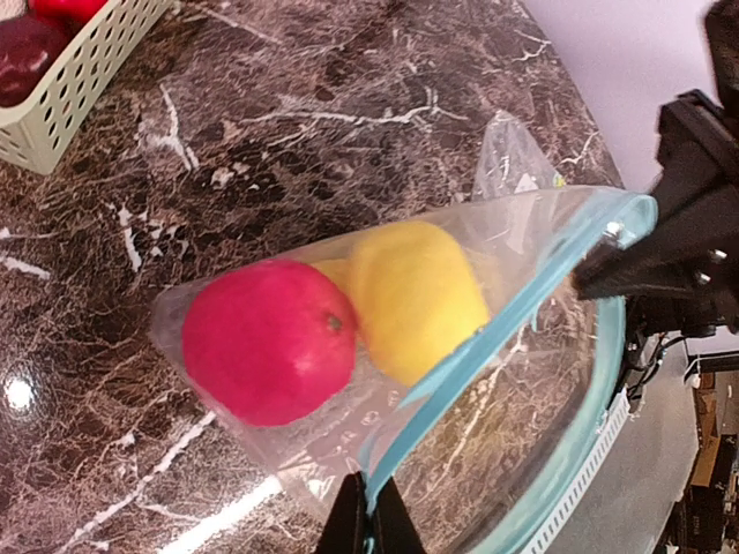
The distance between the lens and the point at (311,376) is 148 mm.
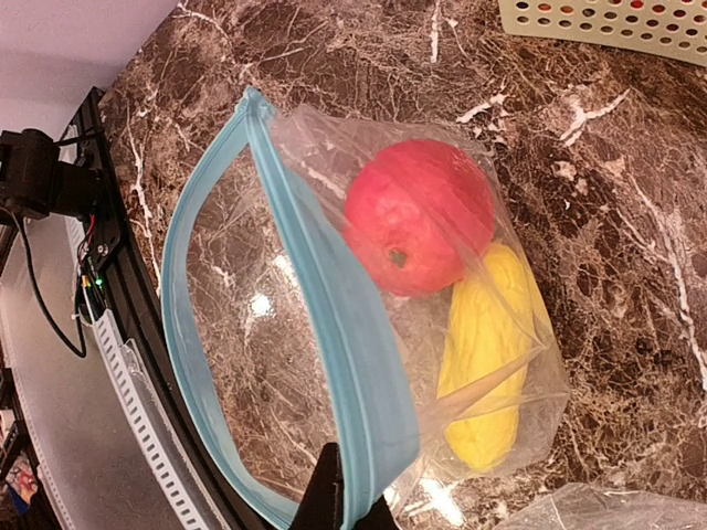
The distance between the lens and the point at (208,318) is 307 mm.
